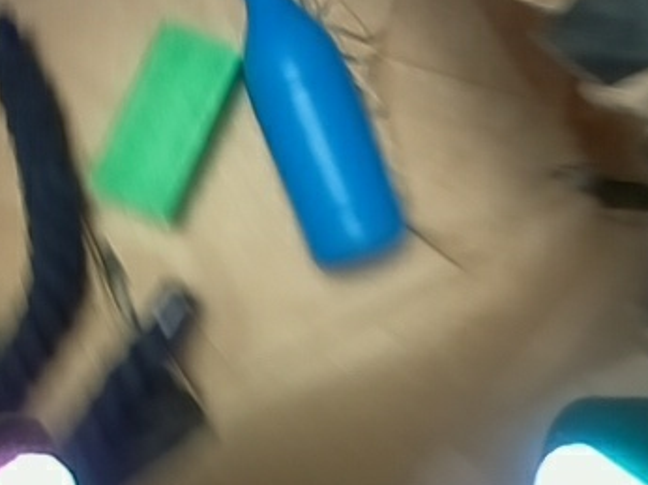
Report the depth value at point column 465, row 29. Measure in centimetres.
21.3
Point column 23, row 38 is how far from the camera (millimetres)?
198
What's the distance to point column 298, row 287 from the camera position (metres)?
0.210
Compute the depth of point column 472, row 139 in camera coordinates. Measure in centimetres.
21.3
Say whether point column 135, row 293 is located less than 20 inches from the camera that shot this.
Yep.
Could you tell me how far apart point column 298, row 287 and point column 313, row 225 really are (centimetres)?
2.9
